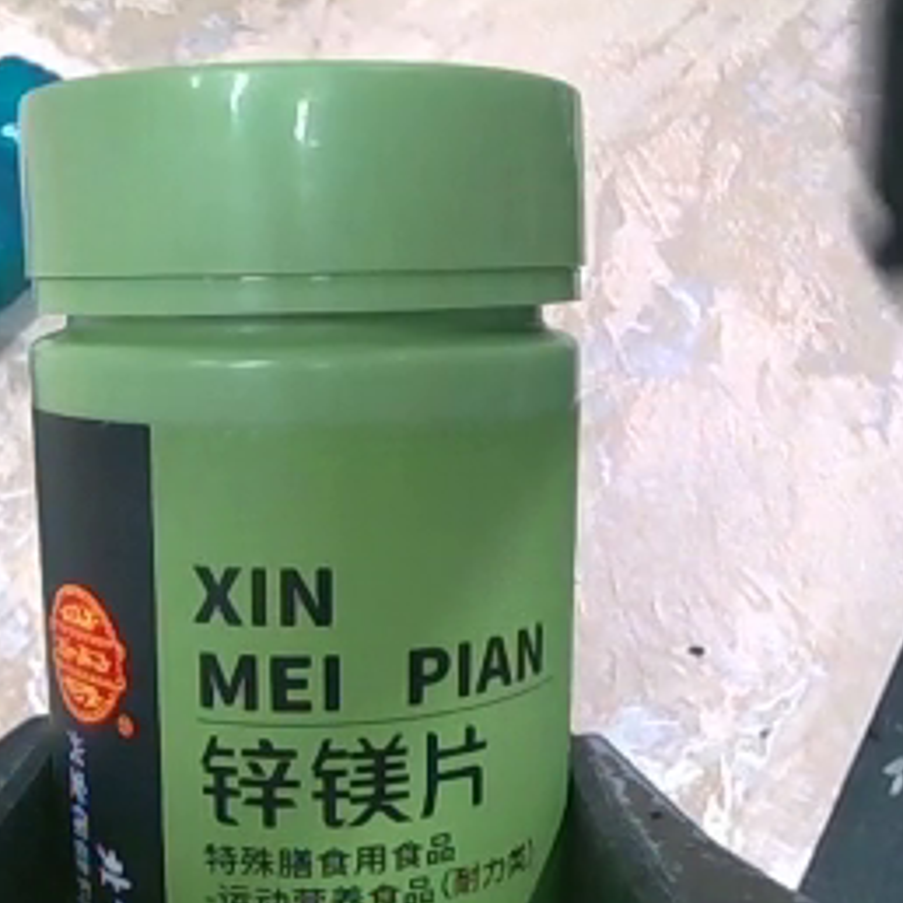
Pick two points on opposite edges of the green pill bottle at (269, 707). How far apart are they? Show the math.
Actual size ≈ 4.4 cm
Opposite edges: (54, 707), (568, 707)
Size in pixels = 568 - 54 = 514 px
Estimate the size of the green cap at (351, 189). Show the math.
Actual size ≈ 4.4 cm
Opposite edges: (26, 189), (579, 189)
Size in pixels = 579 - 26 = 553 px
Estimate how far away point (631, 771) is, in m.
0.130
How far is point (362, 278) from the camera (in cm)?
10.0
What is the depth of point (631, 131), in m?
0.362
